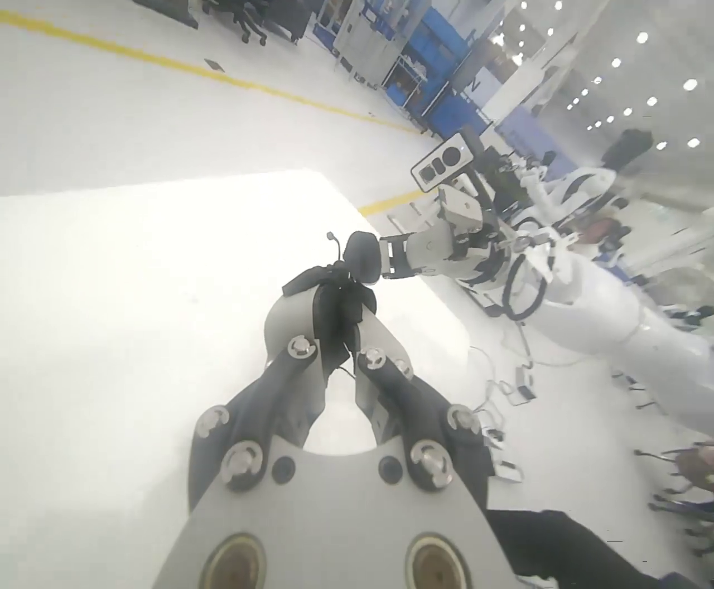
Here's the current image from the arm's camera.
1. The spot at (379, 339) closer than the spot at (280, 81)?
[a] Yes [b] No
a
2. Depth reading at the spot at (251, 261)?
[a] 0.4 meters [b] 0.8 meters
a
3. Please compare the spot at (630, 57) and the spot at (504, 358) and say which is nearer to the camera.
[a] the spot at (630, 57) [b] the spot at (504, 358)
b
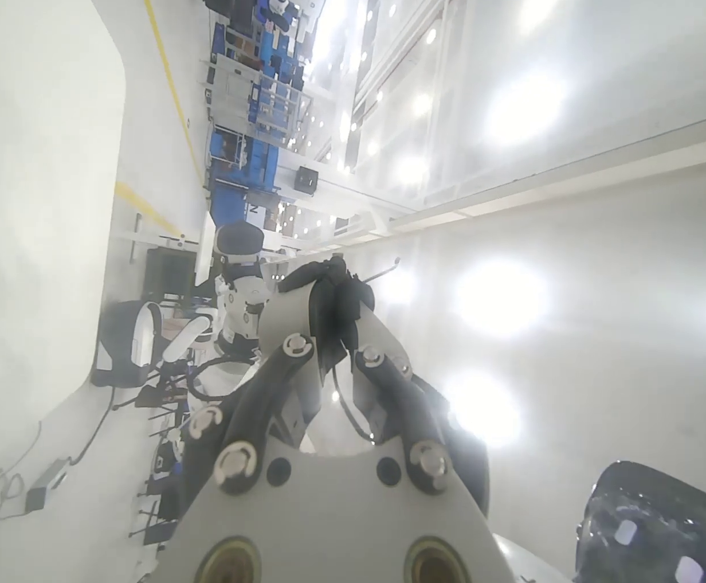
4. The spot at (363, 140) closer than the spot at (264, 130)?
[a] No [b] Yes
a
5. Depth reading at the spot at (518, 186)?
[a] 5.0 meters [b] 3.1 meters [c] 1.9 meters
b
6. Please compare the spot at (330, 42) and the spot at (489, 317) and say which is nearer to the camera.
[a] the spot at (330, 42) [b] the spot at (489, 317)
b
